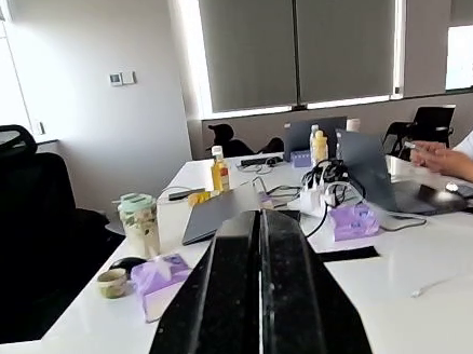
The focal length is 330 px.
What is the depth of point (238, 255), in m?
0.073
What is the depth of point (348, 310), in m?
0.062
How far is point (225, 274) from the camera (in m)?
0.068
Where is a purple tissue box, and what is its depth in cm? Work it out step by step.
Pixel: (353, 220)
Edge pixels: (334, 224), (376, 218)
Span in pixels = √((376 − 334)² + (224 − 218)²) = 42 px
Real span ≈ 10.3 cm
Distance from the camera = focal length × real span ÷ span in pixels = 330 × 10.3 ÷ 42 = 80.9 cm
